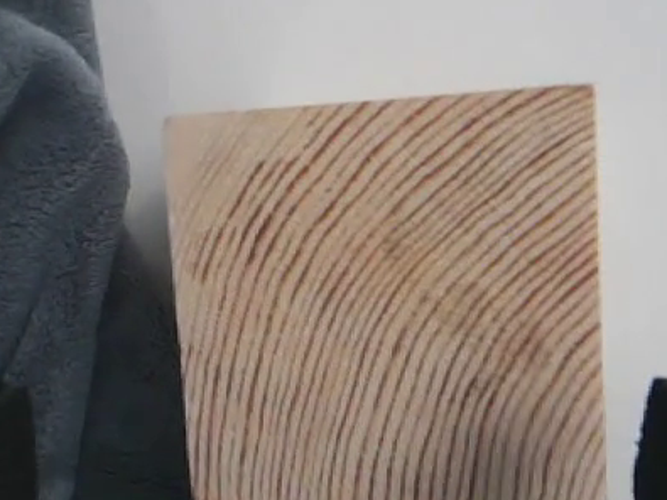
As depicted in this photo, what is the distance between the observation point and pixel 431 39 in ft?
0.726

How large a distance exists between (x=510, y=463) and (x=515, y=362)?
0.063ft

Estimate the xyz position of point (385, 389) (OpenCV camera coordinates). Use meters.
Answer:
(0.010, 0.026, 0.154)

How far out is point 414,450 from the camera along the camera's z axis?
155 mm

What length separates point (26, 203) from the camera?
0.210m

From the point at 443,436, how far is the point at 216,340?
1.83 inches

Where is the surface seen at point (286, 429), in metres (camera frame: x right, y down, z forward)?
(-0.009, 0.035, 0.160)

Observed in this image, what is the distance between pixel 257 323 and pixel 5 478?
0.064 meters

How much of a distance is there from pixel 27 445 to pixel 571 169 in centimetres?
9.5

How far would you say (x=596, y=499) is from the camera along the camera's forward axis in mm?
149

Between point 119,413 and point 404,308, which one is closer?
point 404,308

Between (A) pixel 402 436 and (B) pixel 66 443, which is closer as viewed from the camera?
(A) pixel 402 436

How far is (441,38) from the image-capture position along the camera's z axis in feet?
0.724

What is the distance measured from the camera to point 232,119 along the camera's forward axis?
0.506 feet

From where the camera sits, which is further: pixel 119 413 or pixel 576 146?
pixel 119 413

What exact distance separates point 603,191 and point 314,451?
10.9 cm

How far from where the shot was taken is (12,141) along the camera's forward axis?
0.207 metres

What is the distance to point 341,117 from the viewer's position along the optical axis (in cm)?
14.9

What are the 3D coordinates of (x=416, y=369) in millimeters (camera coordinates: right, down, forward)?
(15, 22, 153)

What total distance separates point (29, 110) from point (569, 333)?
5.40 inches

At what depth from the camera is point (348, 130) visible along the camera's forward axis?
14.9 centimetres
